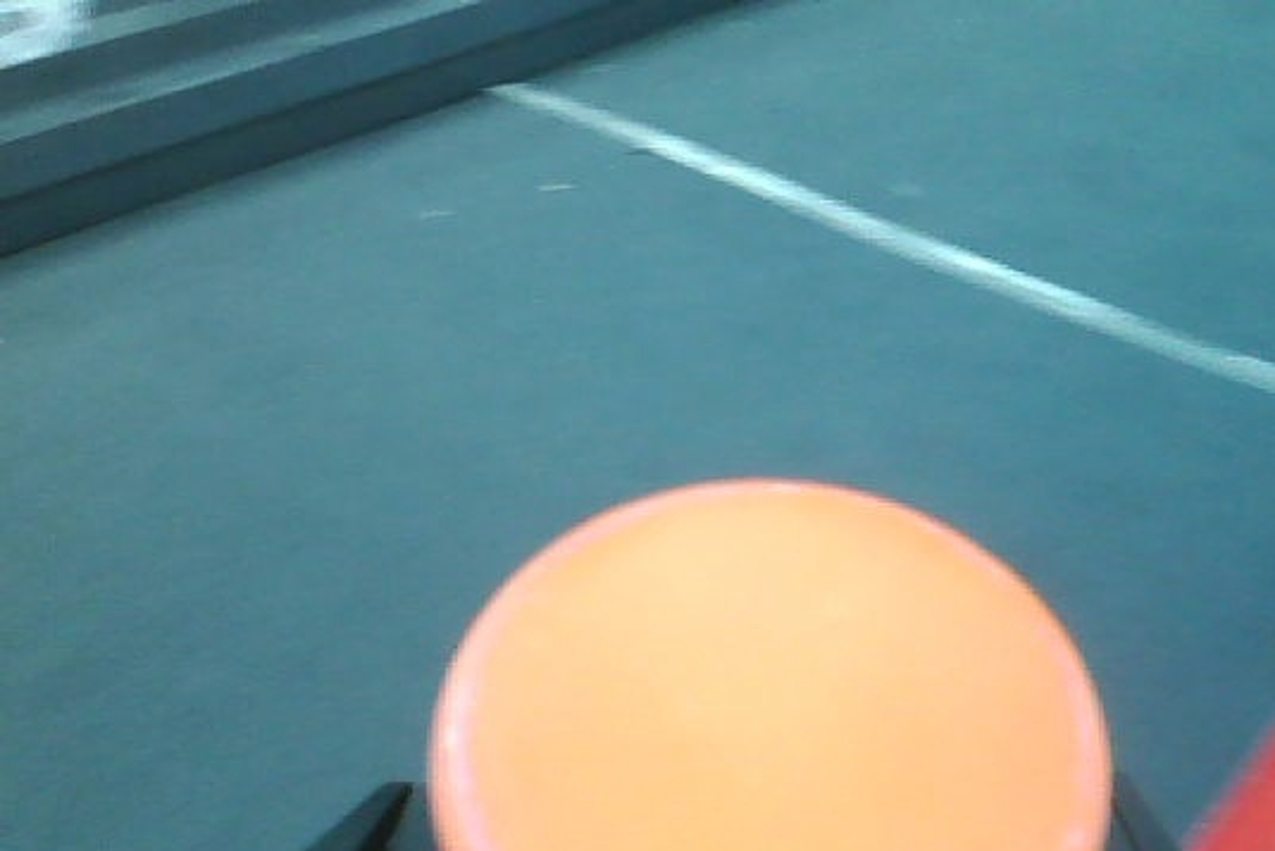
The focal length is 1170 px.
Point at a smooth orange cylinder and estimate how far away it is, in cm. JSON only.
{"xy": [770, 780], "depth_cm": 8.6}
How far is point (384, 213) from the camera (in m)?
0.95
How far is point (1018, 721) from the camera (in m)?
0.09
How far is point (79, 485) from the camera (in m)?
0.69
